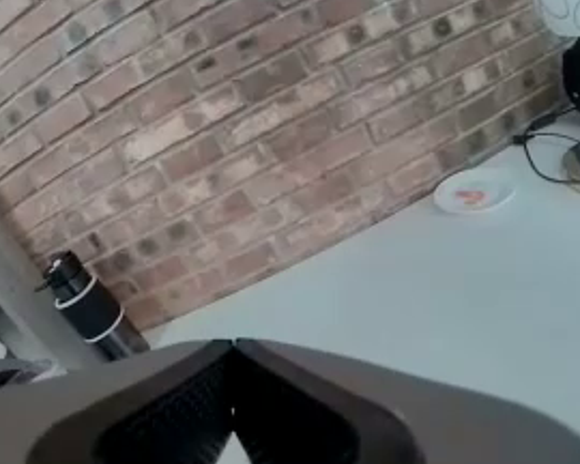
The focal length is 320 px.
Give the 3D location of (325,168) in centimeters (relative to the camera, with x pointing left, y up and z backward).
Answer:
(-6.6, 11.5, -59.3)

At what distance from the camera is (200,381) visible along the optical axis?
89mm

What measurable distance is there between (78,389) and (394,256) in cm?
54.3

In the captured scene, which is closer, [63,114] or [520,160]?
[63,114]

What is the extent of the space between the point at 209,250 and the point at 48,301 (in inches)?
13.94

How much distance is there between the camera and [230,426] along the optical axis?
0.109m

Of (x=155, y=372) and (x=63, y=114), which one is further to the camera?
(x=63, y=114)

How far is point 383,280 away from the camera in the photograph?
52.5 cm

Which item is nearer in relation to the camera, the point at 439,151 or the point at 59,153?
the point at 59,153

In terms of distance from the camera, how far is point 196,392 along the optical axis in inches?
3.38

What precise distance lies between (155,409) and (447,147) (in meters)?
0.689

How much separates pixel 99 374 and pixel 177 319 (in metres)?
0.629

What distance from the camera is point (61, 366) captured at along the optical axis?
51.7cm

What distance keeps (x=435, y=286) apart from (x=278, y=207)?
0.297 meters

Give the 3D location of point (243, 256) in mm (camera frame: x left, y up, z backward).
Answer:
(89, -49, -635)

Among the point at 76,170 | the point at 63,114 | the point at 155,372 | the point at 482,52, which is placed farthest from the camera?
the point at 482,52

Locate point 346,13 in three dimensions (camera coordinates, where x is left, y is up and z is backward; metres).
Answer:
(-0.109, 0.366, -0.486)

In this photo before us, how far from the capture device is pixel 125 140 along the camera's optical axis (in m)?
0.500

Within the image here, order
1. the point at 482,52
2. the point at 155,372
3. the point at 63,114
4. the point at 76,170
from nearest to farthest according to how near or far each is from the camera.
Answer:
the point at 155,372 → the point at 63,114 → the point at 76,170 → the point at 482,52

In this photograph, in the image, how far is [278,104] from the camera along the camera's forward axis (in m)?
0.528

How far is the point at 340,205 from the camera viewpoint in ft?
2.065

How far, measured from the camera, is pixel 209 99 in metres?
0.501

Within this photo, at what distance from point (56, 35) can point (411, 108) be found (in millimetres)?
654
